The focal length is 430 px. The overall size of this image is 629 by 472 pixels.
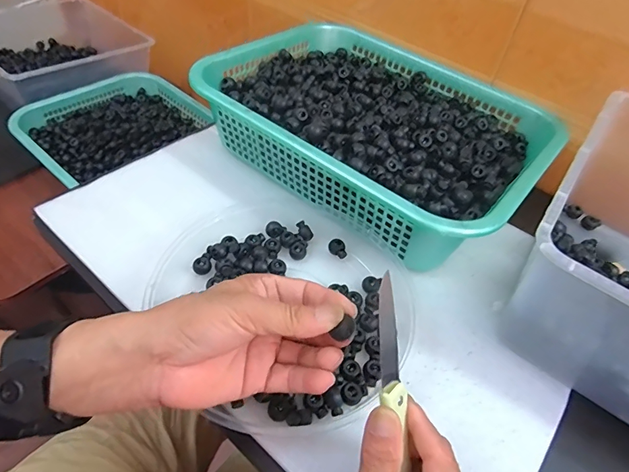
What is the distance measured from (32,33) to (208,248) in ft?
3.094

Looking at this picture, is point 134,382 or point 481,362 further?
point 481,362

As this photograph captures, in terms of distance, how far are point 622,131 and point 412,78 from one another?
262 millimetres

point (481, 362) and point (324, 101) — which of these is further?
point (324, 101)

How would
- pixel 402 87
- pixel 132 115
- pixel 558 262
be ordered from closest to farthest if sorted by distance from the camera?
1. pixel 558 262
2. pixel 402 87
3. pixel 132 115

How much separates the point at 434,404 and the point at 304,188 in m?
0.254

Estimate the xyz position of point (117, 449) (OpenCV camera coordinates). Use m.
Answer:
(-0.215, 0.234, 0.467)

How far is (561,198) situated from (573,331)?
109 millimetres

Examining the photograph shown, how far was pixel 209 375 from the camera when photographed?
266 mm

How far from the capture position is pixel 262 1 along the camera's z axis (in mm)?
771

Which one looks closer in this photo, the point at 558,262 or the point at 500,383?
the point at 558,262

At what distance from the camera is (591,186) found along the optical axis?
51.0cm

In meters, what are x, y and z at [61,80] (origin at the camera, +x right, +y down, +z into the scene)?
(-0.493, -0.302, 0.832)

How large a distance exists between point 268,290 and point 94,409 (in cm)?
12.9

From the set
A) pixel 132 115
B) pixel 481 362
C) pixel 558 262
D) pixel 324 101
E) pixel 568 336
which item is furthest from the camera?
pixel 132 115

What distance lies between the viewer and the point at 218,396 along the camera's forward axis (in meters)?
0.273

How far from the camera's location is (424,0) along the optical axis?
1.842 ft

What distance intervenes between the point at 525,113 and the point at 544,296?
11.16 inches

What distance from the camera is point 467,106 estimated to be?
1.821 ft

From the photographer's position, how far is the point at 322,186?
45.2 cm

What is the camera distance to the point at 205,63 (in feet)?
1.657

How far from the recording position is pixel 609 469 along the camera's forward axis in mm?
358

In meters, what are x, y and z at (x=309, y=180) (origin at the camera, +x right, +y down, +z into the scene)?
(-0.005, -0.060, 0.460)
